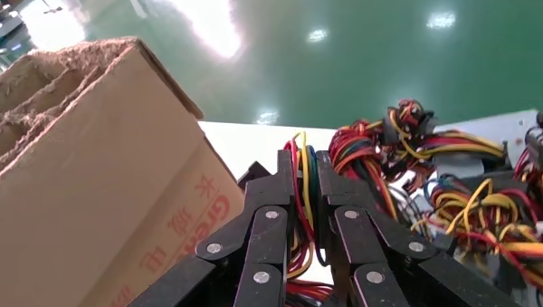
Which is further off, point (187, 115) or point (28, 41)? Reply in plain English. Looks like point (28, 41).
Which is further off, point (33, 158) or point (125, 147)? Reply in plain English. Looks like point (125, 147).
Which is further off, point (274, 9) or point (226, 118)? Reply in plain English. Looks like point (274, 9).
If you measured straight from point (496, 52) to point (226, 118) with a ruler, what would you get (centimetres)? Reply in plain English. About 126 centimeters apart.
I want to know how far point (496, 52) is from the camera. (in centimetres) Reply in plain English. 161 centimeters or so.
